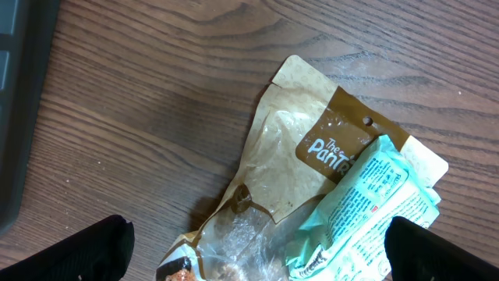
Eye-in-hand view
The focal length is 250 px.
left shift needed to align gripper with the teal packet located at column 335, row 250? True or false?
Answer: False
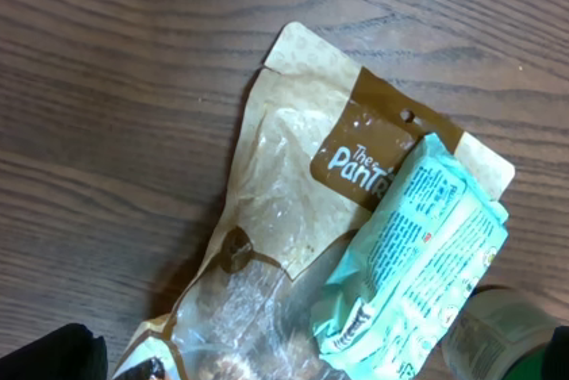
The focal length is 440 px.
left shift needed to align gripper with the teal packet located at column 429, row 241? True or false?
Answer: False
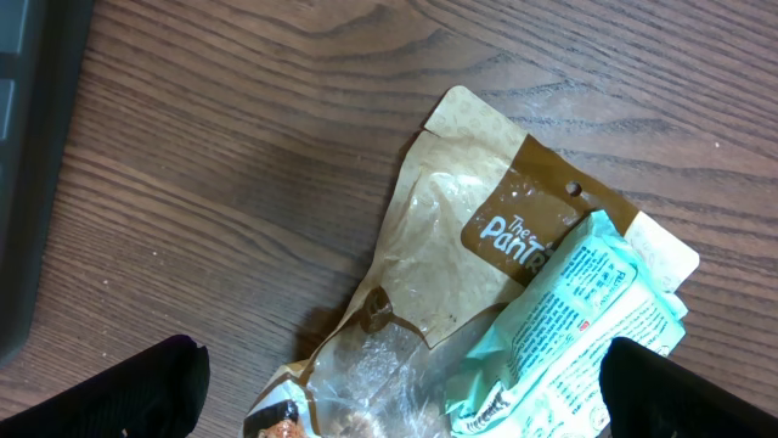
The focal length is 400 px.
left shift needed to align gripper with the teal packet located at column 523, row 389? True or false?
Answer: False
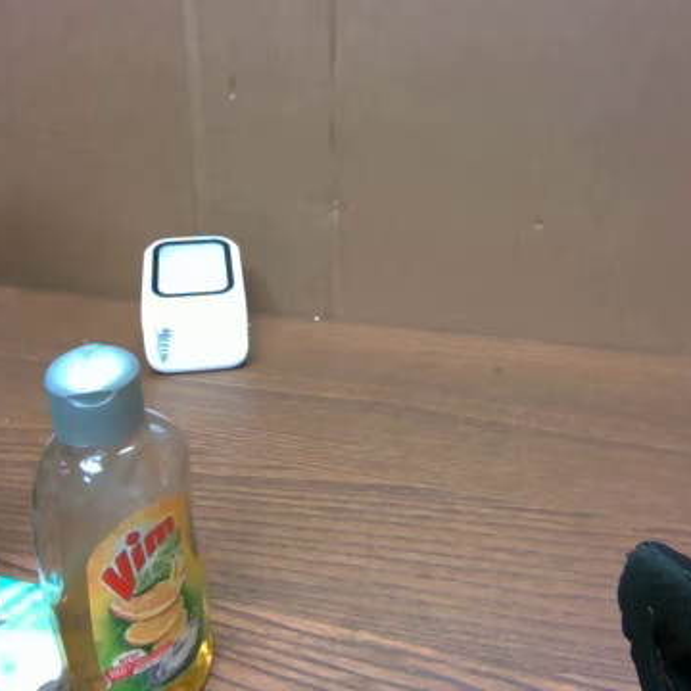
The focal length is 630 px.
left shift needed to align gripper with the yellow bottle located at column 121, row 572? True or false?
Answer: True
